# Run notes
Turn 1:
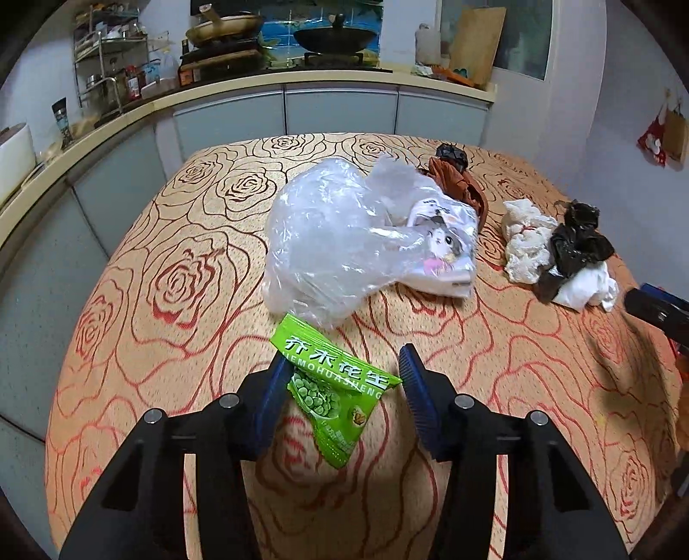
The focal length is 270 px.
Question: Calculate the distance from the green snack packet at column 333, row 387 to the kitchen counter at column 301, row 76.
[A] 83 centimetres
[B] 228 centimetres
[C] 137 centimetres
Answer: A

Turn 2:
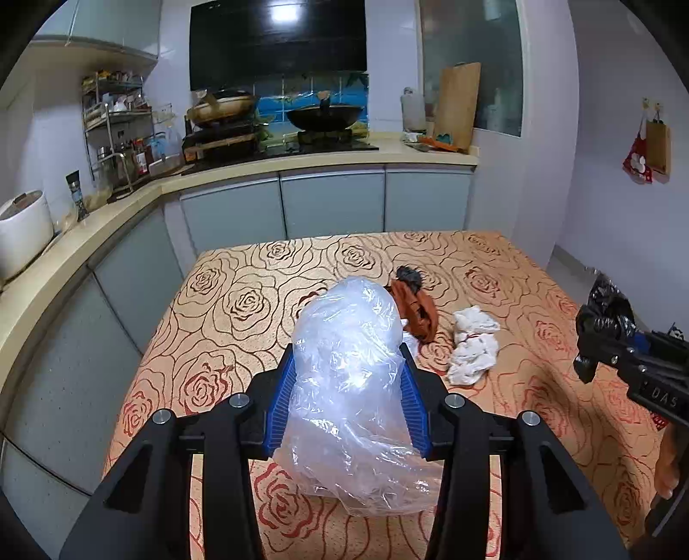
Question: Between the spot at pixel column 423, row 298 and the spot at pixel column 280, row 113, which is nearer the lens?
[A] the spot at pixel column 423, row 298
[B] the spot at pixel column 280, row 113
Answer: A

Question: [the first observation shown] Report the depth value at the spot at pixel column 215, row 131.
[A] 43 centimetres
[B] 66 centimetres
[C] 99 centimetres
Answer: B

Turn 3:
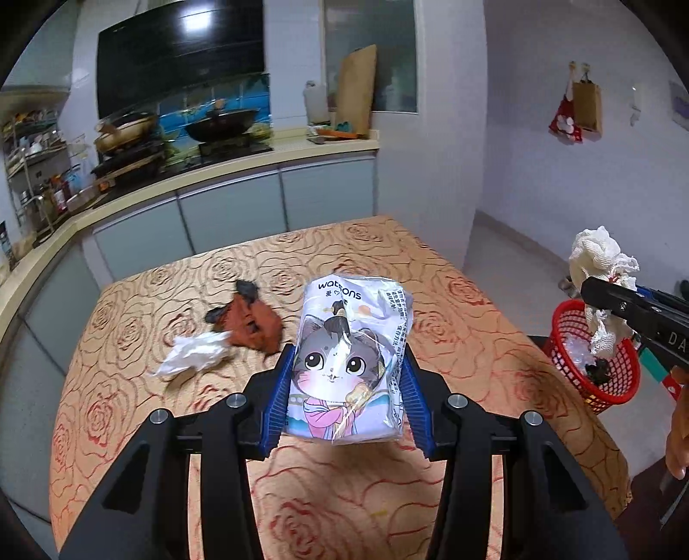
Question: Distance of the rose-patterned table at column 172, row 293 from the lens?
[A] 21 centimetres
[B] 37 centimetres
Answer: B

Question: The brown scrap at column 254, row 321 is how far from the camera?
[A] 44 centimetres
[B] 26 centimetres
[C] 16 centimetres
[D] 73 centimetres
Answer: B

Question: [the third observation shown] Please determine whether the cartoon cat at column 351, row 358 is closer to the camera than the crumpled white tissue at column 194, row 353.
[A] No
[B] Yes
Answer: B

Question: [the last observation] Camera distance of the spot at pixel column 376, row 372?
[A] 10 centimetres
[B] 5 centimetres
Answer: A

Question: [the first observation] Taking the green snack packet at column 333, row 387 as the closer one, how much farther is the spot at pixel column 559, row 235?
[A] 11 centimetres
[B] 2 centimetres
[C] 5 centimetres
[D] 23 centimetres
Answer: C

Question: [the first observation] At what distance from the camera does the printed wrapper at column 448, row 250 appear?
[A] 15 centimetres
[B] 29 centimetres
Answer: A

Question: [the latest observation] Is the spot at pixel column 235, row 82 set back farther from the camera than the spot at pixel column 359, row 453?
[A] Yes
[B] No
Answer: A

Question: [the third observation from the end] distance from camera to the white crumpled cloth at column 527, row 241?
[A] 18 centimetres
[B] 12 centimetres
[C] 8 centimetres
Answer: A

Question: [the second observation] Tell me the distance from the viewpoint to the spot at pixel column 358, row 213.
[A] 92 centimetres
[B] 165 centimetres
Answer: A

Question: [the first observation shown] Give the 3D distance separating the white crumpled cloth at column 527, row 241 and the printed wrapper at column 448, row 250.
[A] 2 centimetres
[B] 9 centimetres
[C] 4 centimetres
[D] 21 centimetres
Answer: B

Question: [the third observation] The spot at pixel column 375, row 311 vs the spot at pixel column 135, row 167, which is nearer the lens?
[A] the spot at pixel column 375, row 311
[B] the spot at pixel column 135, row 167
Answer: A

